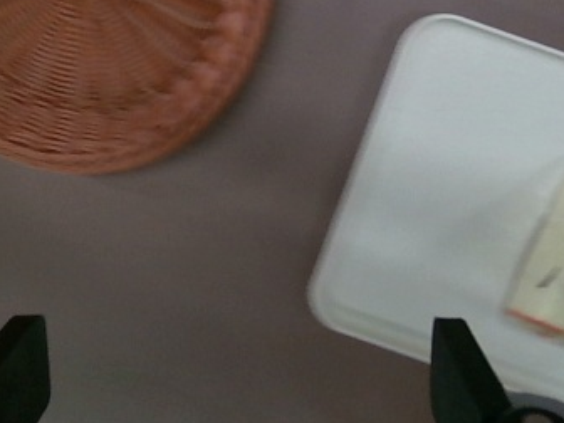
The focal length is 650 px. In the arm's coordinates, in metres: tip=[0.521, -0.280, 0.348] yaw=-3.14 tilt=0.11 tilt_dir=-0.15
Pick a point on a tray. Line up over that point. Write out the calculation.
Tray: pixel (455, 143)
Spot straight below the gripper: (322, 116)
Offset right in the image ≈ 0.102 m
Offset up in the image ≈ -0.019 m
Image right, in the arm's axes = (cos(yaw), sin(yaw)) = (cos(-3.14), sin(-3.14)) = (-1.000, -0.002)
Image up, in the arm's axes = (-sin(yaw), cos(yaw)) = (0.002, -1.000)
Move = offset right × image right + offset up × image up = 0.102 × (-1.000, -0.002) + (-0.019) × (0.002, -1.000) = (-0.102, 0.019) m
Target = tip + move = (0.521, -0.280) + (-0.102, 0.019) = (0.419, -0.261) m
Length of the move = √((-0.102)² + 0.019²) = 0.104 m
Lined up to begin with (within 0.02 m)? 0.104 ≥ 0.02, so no
